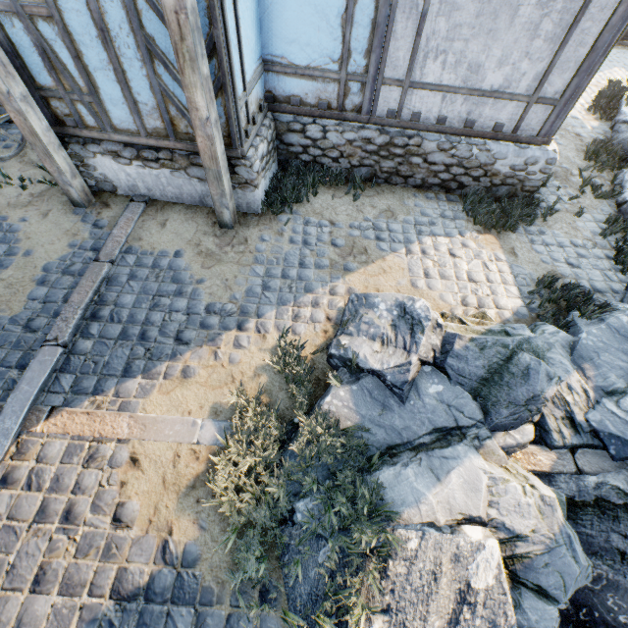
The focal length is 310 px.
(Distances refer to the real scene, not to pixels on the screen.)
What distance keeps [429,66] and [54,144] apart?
227 inches

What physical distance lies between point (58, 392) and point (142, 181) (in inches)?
143

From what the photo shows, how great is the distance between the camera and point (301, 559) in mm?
2887

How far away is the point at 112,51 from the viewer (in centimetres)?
388

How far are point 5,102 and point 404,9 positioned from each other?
548cm

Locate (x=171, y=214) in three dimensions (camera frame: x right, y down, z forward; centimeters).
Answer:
(-250, -174, 550)

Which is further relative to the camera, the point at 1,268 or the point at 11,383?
the point at 1,268

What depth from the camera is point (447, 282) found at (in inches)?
195

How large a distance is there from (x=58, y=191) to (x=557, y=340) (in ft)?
27.5

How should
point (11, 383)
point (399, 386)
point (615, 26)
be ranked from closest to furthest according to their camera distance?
point (399, 386)
point (11, 383)
point (615, 26)

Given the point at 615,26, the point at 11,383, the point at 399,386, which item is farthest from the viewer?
the point at 615,26

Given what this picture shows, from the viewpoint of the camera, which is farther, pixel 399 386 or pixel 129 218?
pixel 129 218

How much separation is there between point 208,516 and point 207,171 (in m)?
4.31

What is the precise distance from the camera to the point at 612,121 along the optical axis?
820cm

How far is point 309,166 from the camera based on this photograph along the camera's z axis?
6.18 meters

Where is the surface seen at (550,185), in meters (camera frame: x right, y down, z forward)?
(4.94, -2.67, 6.54)

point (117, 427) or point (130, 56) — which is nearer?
point (117, 427)

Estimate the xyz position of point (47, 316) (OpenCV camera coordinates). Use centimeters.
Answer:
(-362, 3, 426)

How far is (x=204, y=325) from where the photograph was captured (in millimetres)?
4305

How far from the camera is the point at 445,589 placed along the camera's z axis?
2.68m

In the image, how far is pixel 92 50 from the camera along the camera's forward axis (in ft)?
12.9

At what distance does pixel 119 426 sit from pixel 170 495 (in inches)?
38.8

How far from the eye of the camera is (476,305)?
4.72 metres
